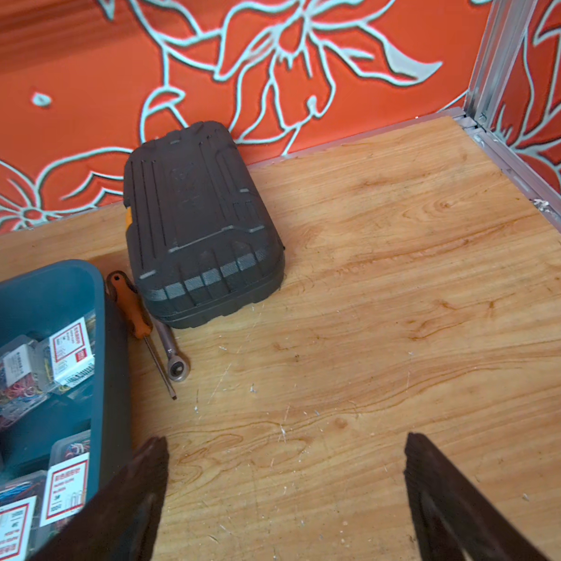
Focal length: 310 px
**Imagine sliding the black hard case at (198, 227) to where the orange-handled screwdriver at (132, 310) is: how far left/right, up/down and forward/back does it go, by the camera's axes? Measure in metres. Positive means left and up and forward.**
[0.075, -0.077, 0.022]

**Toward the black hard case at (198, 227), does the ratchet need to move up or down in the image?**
up

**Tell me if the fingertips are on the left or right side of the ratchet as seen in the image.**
right

